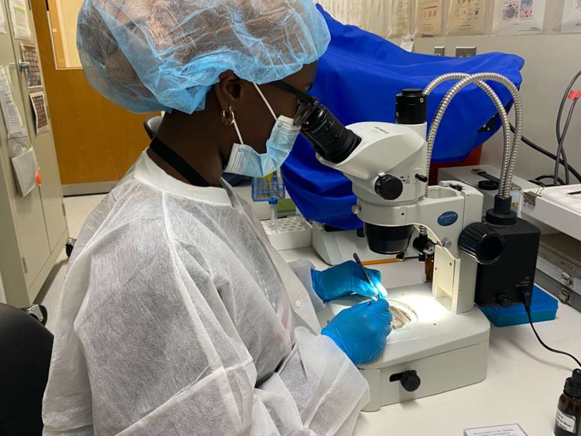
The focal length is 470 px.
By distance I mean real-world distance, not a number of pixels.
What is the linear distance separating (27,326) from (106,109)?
342 centimetres

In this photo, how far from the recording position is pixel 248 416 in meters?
0.60

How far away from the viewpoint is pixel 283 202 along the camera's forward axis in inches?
61.4

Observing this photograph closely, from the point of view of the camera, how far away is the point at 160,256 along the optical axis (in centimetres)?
58

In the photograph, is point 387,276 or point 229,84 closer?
point 229,84

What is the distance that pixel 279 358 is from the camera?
765 millimetres

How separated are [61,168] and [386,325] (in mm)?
3867

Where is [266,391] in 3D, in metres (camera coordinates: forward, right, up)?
(0.69, -0.04, -0.26)

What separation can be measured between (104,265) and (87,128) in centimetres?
374

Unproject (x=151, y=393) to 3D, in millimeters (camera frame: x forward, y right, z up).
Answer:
(562, -167, -210)

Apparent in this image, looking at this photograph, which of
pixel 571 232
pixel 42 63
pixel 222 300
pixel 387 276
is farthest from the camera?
pixel 42 63

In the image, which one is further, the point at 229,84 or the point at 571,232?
the point at 229,84

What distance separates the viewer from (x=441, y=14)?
140cm

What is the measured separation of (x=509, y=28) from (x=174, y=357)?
0.89m

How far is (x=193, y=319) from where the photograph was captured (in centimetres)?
56

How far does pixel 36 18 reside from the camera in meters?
3.68

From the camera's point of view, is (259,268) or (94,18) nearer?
(94,18)

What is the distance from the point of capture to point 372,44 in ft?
4.45

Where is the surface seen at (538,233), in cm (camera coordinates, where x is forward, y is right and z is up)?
(76, 40, -3)

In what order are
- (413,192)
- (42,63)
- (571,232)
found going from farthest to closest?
(42,63) → (413,192) → (571,232)

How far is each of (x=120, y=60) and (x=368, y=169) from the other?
410mm

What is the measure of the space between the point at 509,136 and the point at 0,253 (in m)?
2.06

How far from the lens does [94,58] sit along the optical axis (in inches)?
28.2
